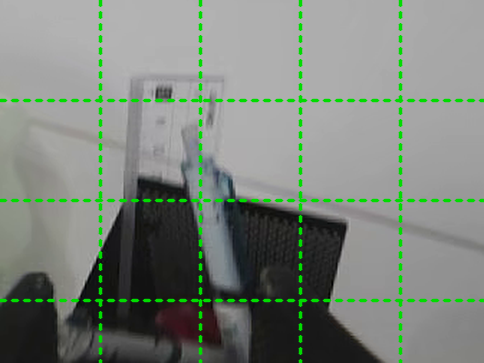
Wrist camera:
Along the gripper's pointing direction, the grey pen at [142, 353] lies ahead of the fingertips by 6.3 centimeters.
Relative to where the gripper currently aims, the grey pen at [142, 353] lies 0.1 centimeters left and 6.9 centimeters down.
